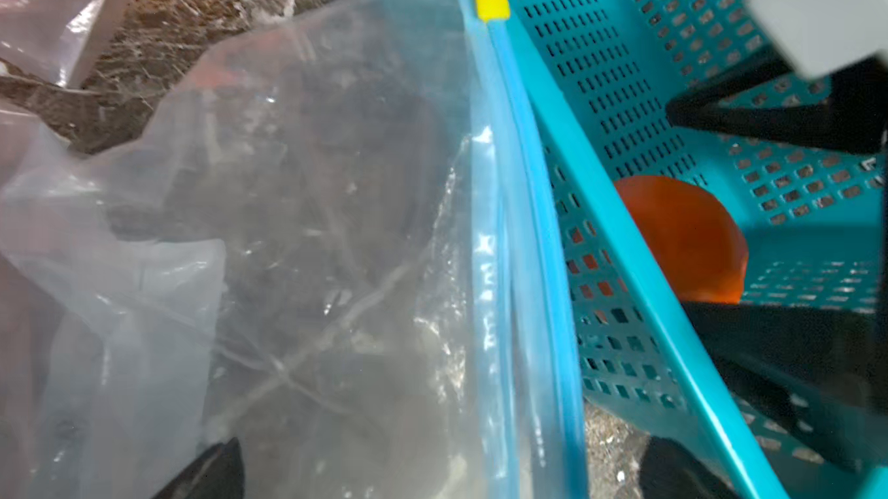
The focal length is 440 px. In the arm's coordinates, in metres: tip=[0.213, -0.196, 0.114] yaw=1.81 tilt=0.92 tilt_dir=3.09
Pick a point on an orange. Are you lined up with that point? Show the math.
Orange: pixel (692, 234)
Where the gripper would land if it went straight down: (348, 436)
Offset right in the image ≈ 0.136 m
Offset up in the image ≈ 0.077 m
Image right, in the arm's axes = (cos(yaw), sin(yaw)) = (cos(1.81), sin(1.81)) = (-0.237, 0.972)
Image up, in the arm's axes = (-sin(yaw), cos(yaw)) = (-0.972, -0.237)
Move = offset right × image right + offset up × image up = 0.136 × (-0.237, 0.972) + 0.077 × (-0.972, -0.237) = (-0.107, 0.114) m
New position = tip + move = (0.213, -0.196) + (-0.107, 0.114) = (0.106, -0.082) m
Length of the move = √((-0.107)² + 0.114²) = 0.156 m
Lined up (within 0.02 m)? 0.156 ≥ 0.02, so no
